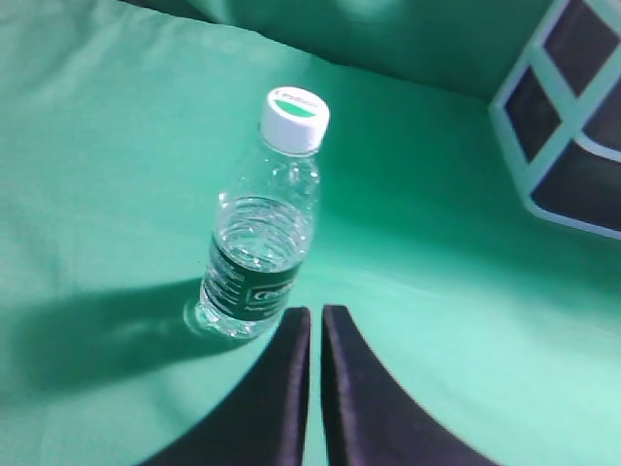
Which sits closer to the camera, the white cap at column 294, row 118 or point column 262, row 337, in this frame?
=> The white cap at column 294, row 118, it seems.
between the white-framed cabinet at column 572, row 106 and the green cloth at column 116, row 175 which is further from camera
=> The white-framed cabinet sits farther back.
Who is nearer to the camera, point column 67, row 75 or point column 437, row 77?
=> Point column 67, row 75 is closer.
